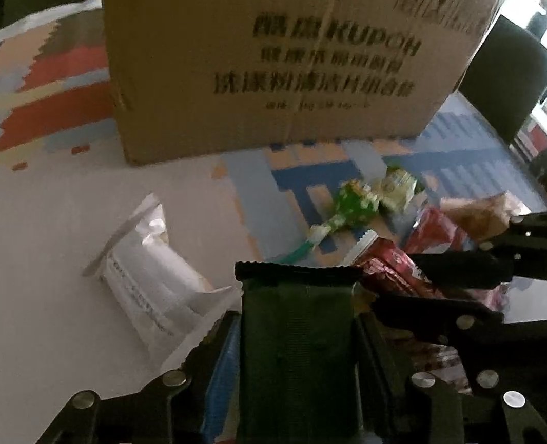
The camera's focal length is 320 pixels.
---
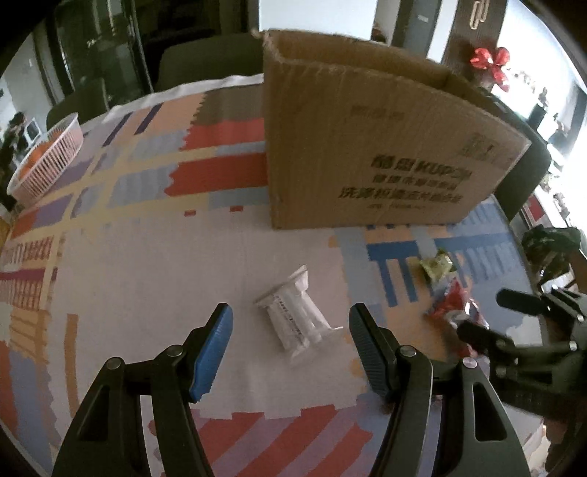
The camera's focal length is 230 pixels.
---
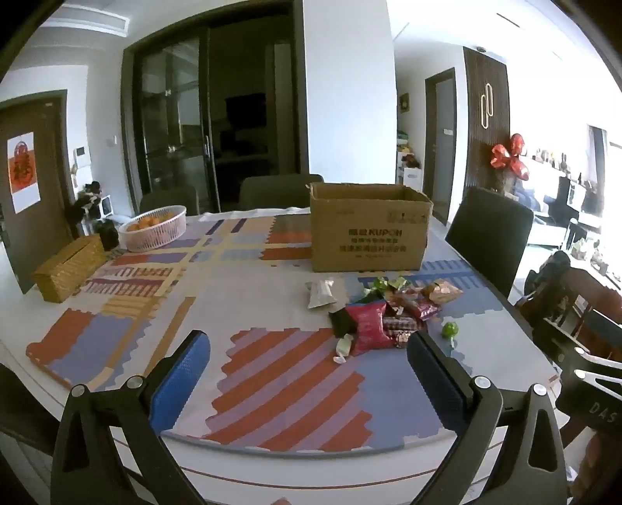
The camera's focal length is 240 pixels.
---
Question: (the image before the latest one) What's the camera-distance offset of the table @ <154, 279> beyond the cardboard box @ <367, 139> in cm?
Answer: 6.2 cm

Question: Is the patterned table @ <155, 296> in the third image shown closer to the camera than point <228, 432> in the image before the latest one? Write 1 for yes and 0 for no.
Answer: 0

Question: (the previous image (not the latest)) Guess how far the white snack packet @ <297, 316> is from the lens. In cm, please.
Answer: 14.7 cm

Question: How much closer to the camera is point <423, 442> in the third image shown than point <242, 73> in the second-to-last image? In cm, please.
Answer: 30.8 cm

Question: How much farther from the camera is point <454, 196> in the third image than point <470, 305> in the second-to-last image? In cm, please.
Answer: 223.4 cm

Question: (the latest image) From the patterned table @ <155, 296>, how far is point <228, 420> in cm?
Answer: 32.4 cm

